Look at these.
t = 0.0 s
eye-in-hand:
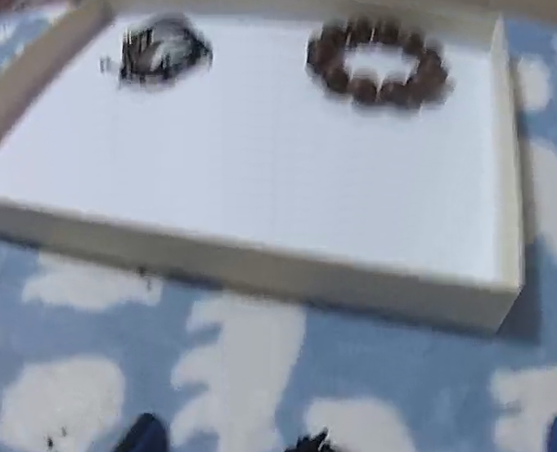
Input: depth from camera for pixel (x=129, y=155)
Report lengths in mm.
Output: ~283 mm
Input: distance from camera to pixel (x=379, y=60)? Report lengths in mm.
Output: ~331 mm
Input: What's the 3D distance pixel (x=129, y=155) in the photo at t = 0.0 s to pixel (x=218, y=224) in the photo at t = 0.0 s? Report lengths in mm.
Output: ~81 mm
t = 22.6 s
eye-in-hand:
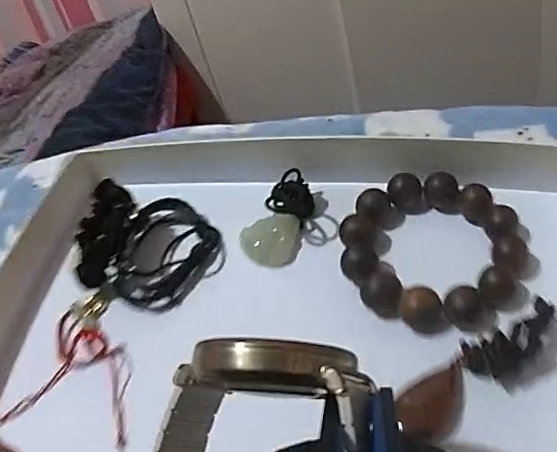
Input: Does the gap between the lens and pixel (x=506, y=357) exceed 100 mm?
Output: Yes
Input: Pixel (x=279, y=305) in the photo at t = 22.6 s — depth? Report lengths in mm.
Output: ~247 mm
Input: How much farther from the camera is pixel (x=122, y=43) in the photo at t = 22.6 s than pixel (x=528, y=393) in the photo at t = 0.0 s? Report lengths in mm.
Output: 966 mm
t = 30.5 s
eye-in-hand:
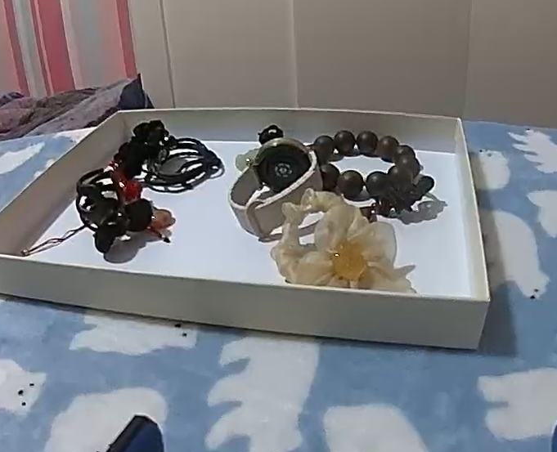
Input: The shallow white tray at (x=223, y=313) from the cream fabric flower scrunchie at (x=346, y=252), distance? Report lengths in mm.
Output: ~74 mm
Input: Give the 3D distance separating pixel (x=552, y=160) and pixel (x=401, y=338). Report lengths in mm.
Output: ~268 mm
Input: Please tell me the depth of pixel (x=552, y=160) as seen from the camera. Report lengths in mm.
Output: ~399 mm
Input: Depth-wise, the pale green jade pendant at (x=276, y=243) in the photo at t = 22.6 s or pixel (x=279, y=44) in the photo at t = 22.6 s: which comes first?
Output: The pale green jade pendant at (x=276, y=243) in the photo at t = 22.6 s
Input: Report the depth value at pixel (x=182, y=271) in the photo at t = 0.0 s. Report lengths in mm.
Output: ~222 mm
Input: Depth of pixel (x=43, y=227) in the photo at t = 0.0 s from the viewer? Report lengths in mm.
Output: ~227 mm
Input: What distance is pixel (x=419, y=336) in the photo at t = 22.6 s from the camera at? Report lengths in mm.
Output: ~216 mm
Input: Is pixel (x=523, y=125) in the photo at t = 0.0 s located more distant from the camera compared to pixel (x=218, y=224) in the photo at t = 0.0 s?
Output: Yes
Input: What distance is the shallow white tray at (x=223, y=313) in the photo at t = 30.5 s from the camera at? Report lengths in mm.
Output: ~259 mm
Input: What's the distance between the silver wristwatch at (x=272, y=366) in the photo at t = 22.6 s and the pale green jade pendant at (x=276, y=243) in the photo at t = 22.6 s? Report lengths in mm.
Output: ~144 mm
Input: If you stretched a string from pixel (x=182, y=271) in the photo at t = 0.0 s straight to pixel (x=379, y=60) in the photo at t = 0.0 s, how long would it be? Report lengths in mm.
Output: ~205 mm
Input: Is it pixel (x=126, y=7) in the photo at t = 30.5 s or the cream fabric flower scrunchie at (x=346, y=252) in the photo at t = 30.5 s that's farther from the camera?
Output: Pixel (x=126, y=7) in the photo at t = 30.5 s
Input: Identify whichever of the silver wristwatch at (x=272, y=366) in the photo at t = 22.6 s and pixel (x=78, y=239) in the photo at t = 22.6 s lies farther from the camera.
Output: Pixel (x=78, y=239) in the photo at t = 22.6 s
